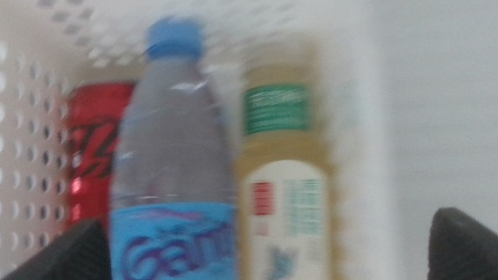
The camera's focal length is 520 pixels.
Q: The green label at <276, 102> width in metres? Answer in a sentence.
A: The physical width of the green label at <276, 102> comes out to 0.035 meters.
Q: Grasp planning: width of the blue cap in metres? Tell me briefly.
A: Edge to edge, the blue cap spans 0.028 meters.
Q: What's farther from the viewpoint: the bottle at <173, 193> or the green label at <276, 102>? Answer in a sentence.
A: Of the bottle at <173, 193> and the green label at <276, 102>, the more distant from the viewpoint is the green label.
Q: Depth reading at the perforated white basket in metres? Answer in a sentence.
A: The distance from the camera to the perforated white basket is 0.270 meters.
